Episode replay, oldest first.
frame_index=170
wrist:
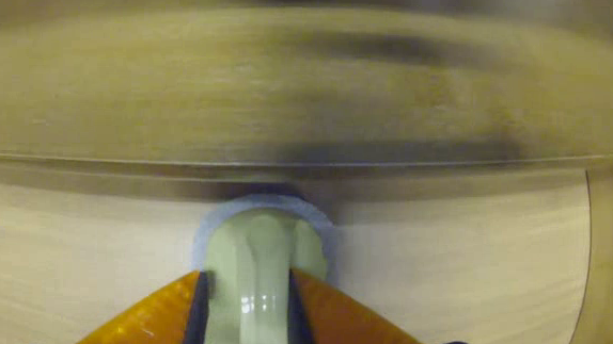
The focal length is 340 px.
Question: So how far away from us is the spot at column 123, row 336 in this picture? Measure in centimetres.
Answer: 8.0 cm

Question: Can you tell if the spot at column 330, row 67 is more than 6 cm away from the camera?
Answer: Yes

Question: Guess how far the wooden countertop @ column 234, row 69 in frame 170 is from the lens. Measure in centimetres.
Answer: 8.2 cm

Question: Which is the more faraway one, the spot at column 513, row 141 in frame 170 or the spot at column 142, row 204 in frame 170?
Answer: The spot at column 142, row 204 in frame 170

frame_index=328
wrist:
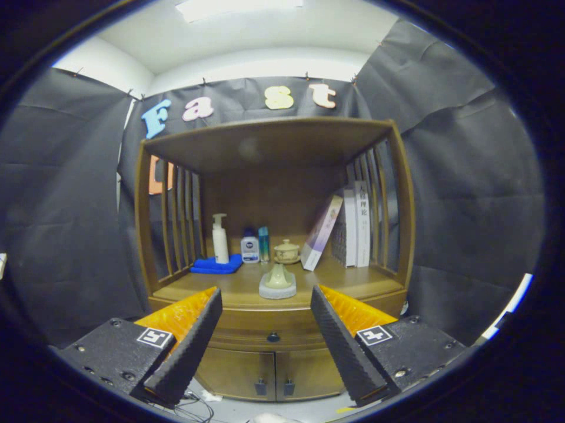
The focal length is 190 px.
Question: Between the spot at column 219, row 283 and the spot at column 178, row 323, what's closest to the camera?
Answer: The spot at column 178, row 323

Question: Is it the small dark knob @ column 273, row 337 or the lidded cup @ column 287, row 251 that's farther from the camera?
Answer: The lidded cup

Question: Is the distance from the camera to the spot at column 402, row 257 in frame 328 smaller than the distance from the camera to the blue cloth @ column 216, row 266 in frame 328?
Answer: Yes

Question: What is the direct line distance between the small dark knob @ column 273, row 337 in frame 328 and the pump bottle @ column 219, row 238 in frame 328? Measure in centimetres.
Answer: 38.6 cm

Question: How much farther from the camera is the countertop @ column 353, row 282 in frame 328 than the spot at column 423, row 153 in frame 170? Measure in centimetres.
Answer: 30.6 cm

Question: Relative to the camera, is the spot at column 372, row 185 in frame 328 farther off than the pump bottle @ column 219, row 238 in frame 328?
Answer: No

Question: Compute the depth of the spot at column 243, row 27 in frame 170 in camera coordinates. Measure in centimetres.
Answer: 8.6 cm

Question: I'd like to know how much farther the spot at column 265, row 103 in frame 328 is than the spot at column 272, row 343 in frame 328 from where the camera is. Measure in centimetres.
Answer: 77.8 cm

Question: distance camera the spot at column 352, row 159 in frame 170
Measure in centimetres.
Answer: 7.9 cm

